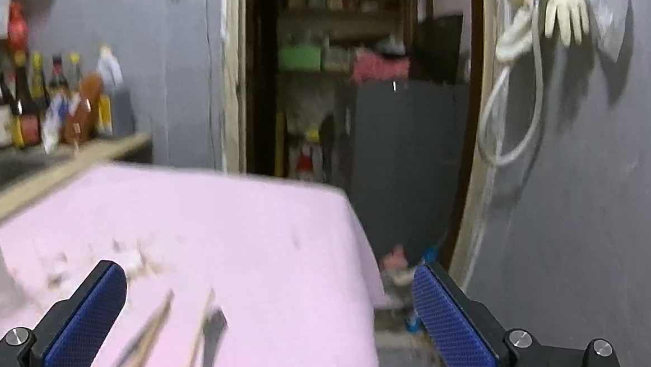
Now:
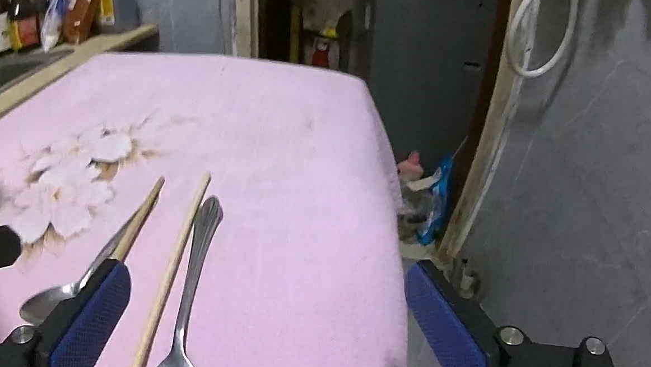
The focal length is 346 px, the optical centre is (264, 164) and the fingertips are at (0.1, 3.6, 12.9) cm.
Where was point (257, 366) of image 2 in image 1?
out of view
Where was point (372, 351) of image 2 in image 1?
out of view
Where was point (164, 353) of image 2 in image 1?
out of view
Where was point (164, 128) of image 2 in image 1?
[169, 244]
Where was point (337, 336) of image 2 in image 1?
out of view
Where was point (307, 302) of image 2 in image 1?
out of view
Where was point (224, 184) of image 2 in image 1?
[226, 297]
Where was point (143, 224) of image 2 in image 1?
[158, 331]
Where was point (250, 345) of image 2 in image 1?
out of view
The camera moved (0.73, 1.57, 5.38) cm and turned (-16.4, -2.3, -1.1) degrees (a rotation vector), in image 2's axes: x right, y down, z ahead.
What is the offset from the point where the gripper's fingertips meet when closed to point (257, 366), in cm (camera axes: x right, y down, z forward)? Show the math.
In image 1: out of view, so can't triangulate
Estimated depth ~ 14.3 cm
Right of the camera ~ -0.3 cm
Down from the camera ~ 9.5 cm
From the fingertips = (right, down, depth) - fingertips = (-0.3, 9.5, 14.3) - (0.1, 3.6, 12.9) = (-0.4, 5.9, 1.4) cm
Would the fingertips close on that exact spot? no
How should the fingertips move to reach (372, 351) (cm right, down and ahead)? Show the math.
In image 1: out of view, so can't triangulate
Estimated depth ~ 14.9 cm
Right of the camera ~ 5.4 cm
Down from the camera ~ 9.4 cm
From the fingertips = (right, down, depth) - fingertips = (5.4, 9.4, 14.9) - (0.1, 3.6, 12.9) = (5.3, 5.8, 2.0) cm
Would the fingertips close on that exact spot? no
